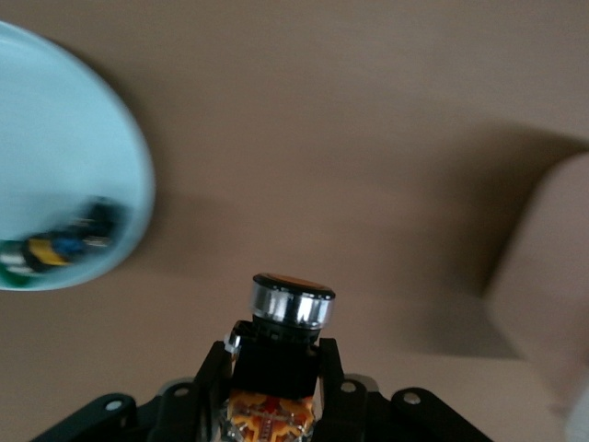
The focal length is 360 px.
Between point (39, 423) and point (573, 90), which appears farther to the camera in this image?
point (39, 423)

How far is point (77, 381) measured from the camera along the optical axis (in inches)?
13.51

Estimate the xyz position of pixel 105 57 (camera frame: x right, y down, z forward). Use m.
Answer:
(-0.130, -0.113, 0.239)

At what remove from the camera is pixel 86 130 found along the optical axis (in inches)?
9.89

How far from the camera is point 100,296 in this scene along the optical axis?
1.017 feet

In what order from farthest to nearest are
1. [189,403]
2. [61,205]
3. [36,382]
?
[36,382], [61,205], [189,403]

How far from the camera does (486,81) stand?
0.940ft

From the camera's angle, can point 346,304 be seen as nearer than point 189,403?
No

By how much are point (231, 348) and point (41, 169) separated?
215 millimetres

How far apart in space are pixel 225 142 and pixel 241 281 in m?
0.126

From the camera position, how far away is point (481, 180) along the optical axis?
1.059 ft

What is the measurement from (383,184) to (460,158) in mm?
72

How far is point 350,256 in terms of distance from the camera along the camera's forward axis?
334 mm

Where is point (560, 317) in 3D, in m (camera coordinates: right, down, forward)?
(0.206, 0.072, 0.276)

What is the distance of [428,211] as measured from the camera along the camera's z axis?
327 mm

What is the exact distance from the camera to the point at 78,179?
0.264 metres

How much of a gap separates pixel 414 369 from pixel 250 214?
0.889 feet
